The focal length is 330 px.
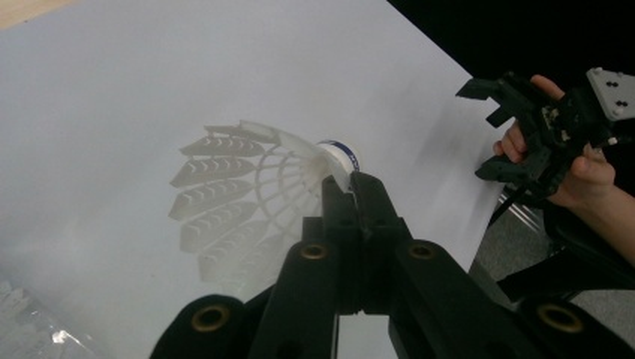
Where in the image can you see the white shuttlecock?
[262, 186]

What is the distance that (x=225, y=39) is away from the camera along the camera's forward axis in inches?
14.40

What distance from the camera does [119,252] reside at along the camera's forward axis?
10.16 inches

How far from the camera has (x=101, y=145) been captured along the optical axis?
0.918 ft

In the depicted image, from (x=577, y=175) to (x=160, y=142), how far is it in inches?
16.23

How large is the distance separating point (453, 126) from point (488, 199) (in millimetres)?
111

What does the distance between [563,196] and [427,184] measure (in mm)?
160

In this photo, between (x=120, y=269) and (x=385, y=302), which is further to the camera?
(x=120, y=269)

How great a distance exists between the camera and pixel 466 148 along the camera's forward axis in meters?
0.449

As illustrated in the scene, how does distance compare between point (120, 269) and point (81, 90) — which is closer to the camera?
point (120, 269)

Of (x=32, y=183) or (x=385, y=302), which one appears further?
(x=32, y=183)

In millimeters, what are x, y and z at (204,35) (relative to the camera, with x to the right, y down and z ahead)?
(-125, -160, 357)

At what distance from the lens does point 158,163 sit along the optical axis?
29.3 cm

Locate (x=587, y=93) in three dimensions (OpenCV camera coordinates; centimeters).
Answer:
(26.0, -8.3, 31.0)

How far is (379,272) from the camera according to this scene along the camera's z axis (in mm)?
80

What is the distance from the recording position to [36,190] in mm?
252

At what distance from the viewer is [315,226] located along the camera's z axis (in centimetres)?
9.6

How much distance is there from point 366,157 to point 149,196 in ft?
0.756
